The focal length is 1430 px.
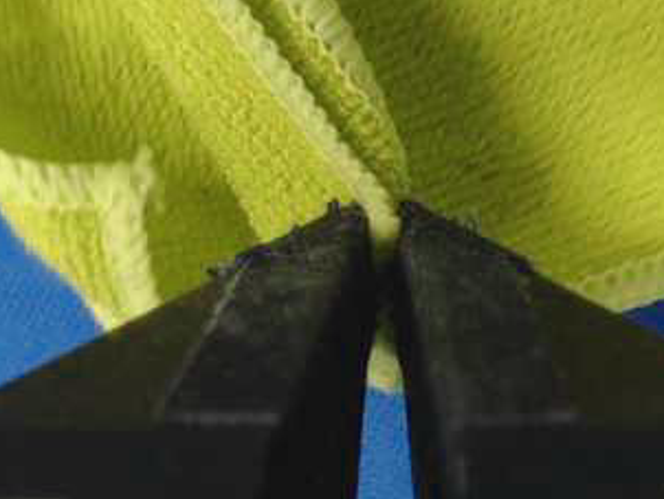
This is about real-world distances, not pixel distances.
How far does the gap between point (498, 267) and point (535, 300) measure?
0.011 meters

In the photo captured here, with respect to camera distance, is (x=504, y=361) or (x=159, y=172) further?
(x=159, y=172)

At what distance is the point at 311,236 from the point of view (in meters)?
0.138

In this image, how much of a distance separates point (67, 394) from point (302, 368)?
0.052ft

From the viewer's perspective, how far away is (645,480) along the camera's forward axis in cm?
8.1

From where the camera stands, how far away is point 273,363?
0.099m

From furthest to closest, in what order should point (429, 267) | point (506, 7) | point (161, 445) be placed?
point (506, 7) → point (429, 267) → point (161, 445)

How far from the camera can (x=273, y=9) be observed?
155 millimetres

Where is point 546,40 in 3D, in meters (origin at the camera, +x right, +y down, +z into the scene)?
(0.026, -0.026, 0.173)

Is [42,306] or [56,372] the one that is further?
[42,306]

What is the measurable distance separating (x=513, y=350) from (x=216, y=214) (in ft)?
0.251

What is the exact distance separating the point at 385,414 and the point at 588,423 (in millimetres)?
113

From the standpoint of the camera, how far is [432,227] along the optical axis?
0.471 feet

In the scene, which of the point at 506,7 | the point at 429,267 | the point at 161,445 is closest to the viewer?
the point at 161,445

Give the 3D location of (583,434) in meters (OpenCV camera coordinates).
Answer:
(0.015, 0.011, 0.087)

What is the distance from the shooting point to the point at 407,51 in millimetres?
176

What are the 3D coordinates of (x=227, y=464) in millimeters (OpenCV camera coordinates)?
(-6, 12, 82)

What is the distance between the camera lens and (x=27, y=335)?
0.657 ft

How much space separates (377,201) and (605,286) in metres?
0.038

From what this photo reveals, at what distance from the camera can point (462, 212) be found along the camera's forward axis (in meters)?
0.174

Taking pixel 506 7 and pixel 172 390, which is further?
pixel 506 7

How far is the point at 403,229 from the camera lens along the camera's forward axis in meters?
0.141
